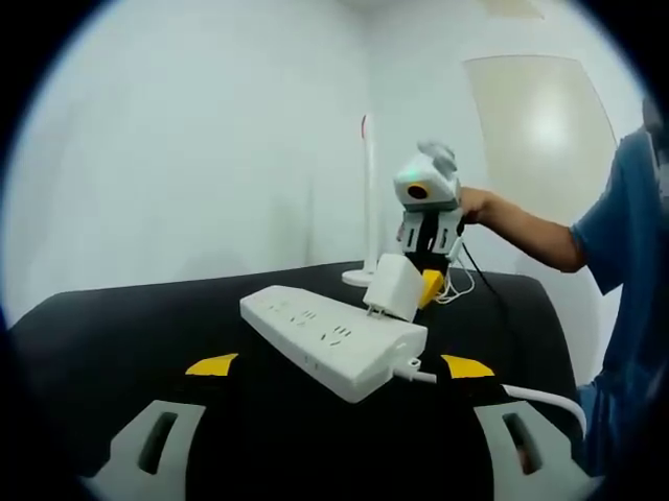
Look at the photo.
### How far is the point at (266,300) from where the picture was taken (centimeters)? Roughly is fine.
25 cm

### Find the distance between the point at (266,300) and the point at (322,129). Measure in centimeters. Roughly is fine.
71 cm

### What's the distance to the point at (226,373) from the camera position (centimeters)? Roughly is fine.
6 cm

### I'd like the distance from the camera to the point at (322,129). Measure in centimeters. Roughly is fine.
74 cm

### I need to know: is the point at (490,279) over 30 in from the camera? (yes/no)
no

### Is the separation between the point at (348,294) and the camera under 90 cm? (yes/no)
yes

